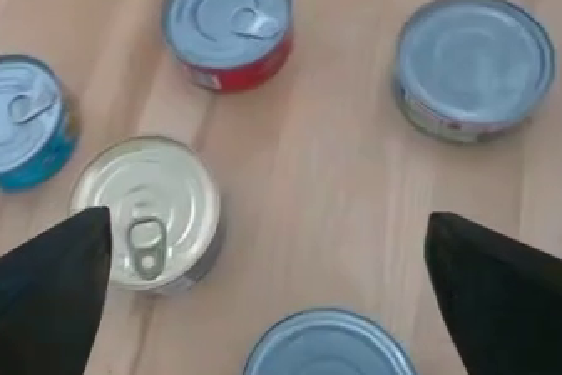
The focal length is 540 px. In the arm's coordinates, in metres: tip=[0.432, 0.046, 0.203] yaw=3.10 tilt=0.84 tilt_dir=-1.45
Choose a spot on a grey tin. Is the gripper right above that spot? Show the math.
Grey tin: pixel (474, 61)
Spot straight below the gripper: (313, 336)
Gap right in the picture ≈ 0.100 m
Gap up in the picture ≈ 0.144 m
Picture right, in the arm's axes = (cos(yaw), sin(yaw)) = (cos(3.10), sin(3.10)) = (-0.999, 0.042)
Picture up, in the arm's axes = (-sin(yaw), cos(yaw)) = (-0.042, -0.999)
Move = gap right × picture right + gap up × picture up = 0.100 × (-0.999, 0.042) + 0.144 × (-0.042, -0.999) = (-0.106, -0.140) m
New position = tip + move = (0.432, 0.046) + (-0.106, -0.140) = (0.326, -0.094) m
Distance to move = √((-0.106)² + (-0.140)²) = 0.176 m
Lined up (within 0.02 m)? 0.176 ≥ 0.02, so no
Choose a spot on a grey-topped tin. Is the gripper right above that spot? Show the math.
Grey-topped tin: pixel (332, 374)
Spot straight below the gripper: (313, 336)
Gap right in the picture ≈ 0.008 m
Gap up in the picture ≈ -0.017 m
Picture right, in the arm's axes = (cos(yaw), sin(yaw)) = (cos(3.10), sin(3.10)) = (-0.999, 0.042)
Picture up, in the arm's axes = (-sin(yaw), cos(yaw)) = (-0.042, -0.999)
Move = gap right × picture right + gap up × picture up = 0.008 × (-0.999, 0.042) + (-0.017) × (-0.042, -0.999) = (-0.007, 0.017) m
New position = tip + move = (0.432, 0.046) + (-0.007, 0.017) = (0.425, 0.063) m
Distance to move = √((-0.007)² + 0.017²) = 0.018 m
Lined up (within 0.02 m)? 0.018 < 0.02, so yes
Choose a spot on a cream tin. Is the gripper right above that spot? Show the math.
Cream tin: pixel (143, 211)
Spot straight below the gripper: (313, 336)
Gap right in the picture ≈ -0.086 m
Gap up in the picture ≈ 0.063 m
Picture right, in the arm's axes = (cos(yaw), sin(yaw)) = (cos(3.10), sin(3.10)) = (-0.999, 0.042)
Picture up, in the arm's axes = (-sin(yaw), cos(yaw)) = (-0.042, -0.999)
Move = gap right × picture right + gap up × picture up = -0.086 × (-0.999, 0.042) + 0.063 × (-0.042, -0.999) = (0.083, -0.067) m
New position = tip + move = (0.432, 0.046) + (0.083, -0.067) = (0.515, -0.021) m
Distance to move = √(0.083² + (-0.067)²) = 0.107 m
Lined up (within 0.02 m)? 0.107 ≥ 0.02, so no
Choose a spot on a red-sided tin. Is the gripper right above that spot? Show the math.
Red-sided tin: pixel (226, 20)
Spot straight below the gripper: (313, 336)
Gap right in the picture ≈ -0.041 m
Gap up in the picture ≈ 0.188 m
Picture right, in the arm's axes = (cos(yaw), sin(yaw)) = (cos(3.10), sin(3.10)) = (-0.999, 0.042)
Picture up, in the arm's axes = (-sin(yaw), cos(yaw)) = (-0.042, -0.999)
Move = gap right × picture right + gap up × picture up = -0.041 × (-0.999, 0.042) + 0.188 × (-0.042, -0.999) = (0.033, -0.190) m
New position = tip + move = (0.432, 0.046) + (0.033, -0.190) = (0.465, -0.144) m
Distance to move = √(0.033² + (-0.190)²) = 0.193 m
Lined up (within 0.02 m)? 0.193 ≥ 0.02, so no
